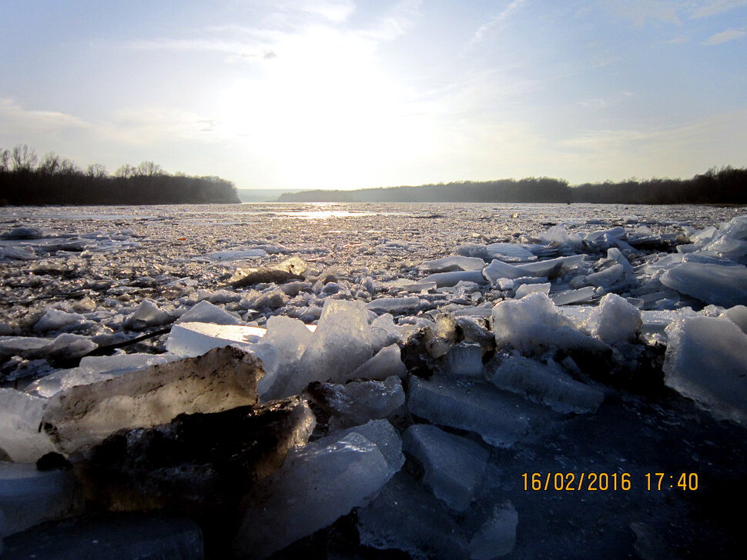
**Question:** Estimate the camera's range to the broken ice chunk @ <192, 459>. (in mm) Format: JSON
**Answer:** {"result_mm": 903}

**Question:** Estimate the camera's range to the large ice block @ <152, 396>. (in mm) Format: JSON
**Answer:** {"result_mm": 1038}

